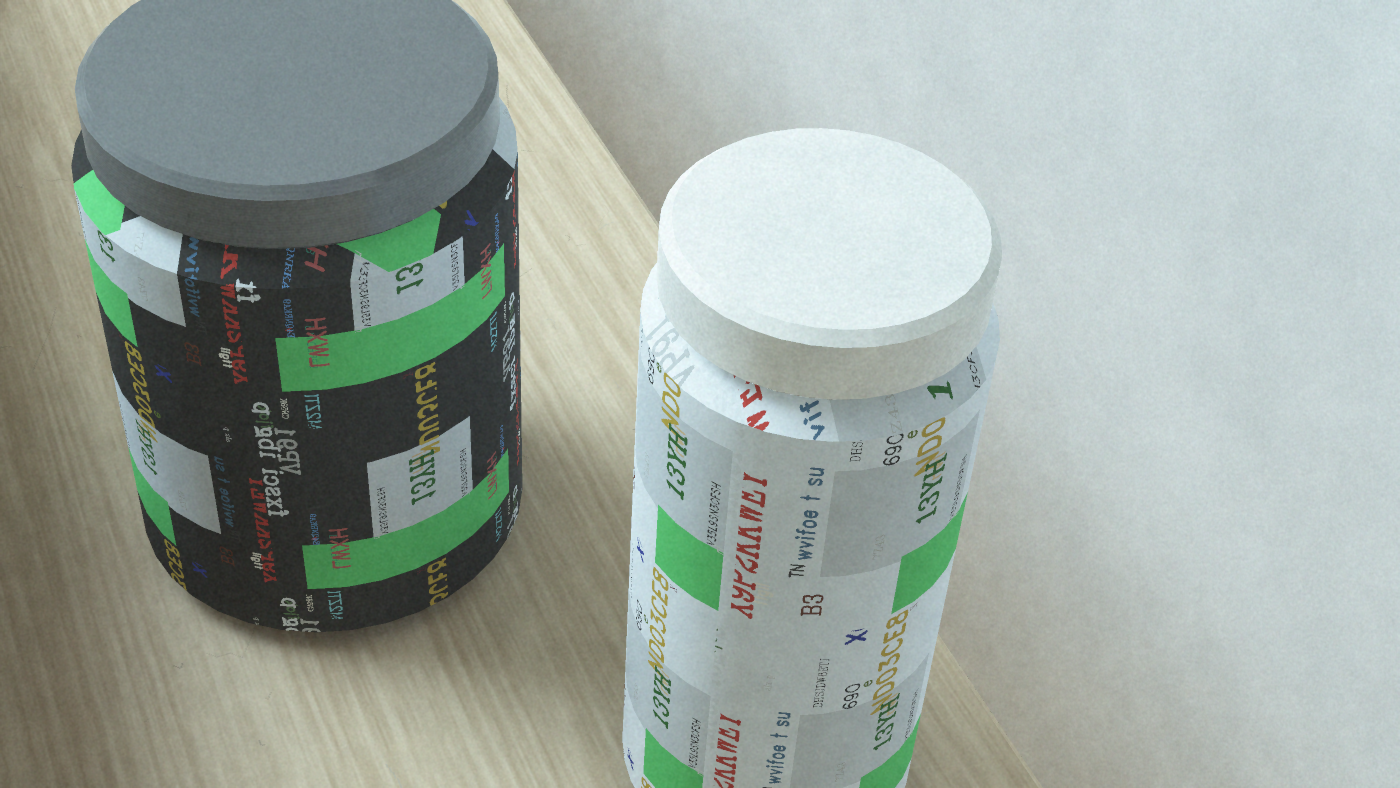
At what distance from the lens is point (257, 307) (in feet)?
1.213

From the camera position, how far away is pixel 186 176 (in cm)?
35.8

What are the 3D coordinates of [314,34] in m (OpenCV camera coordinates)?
(-0.077, -0.072, 0.393)

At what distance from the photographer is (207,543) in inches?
16.62

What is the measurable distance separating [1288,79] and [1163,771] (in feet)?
0.939

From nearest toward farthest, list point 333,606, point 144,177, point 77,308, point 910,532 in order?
1. point 910,532
2. point 144,177
3. point 333,606
4. point 77,308

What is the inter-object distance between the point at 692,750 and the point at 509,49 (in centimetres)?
29.9

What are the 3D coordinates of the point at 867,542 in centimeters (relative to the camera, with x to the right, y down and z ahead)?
(2.8, 2.5, 33.3)

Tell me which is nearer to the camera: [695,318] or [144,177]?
[695,318]

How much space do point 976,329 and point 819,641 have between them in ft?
0.219

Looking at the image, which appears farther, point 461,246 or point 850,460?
point 461,246

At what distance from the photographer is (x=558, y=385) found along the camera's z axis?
1.658 ft

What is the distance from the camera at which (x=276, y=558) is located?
1.374 ft

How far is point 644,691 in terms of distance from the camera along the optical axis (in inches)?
15.13

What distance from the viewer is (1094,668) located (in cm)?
76.6

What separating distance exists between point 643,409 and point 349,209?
2.73 inches

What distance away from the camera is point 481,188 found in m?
0.387
